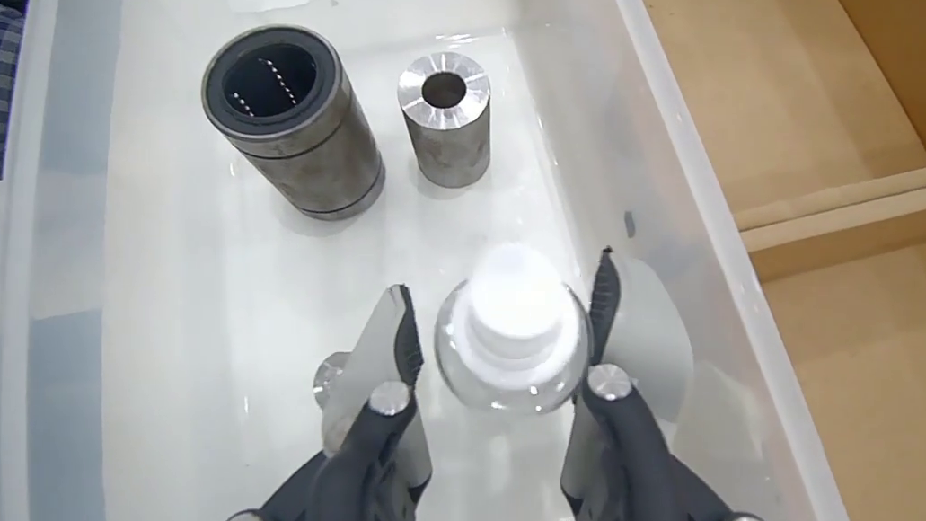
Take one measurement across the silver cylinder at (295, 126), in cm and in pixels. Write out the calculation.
True size ~ 4.9 cm
Edges: (255, 166), (347, 76)
Size in the image = sqrt((347 - 255)**2 + (166 - 76)**2) = 129 px
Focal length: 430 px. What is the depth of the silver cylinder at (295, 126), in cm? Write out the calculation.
Depth = focal length * true size / size in the image = 430 * 4.9 / 129 = 16.3 cm
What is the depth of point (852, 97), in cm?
24.1
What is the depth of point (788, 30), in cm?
25.3
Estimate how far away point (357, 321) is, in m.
0.20
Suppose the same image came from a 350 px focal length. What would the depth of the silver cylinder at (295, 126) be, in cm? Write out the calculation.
Depth = focal length * true size / size in the image = 350 * 4.9 / 129 = 13.3 cm
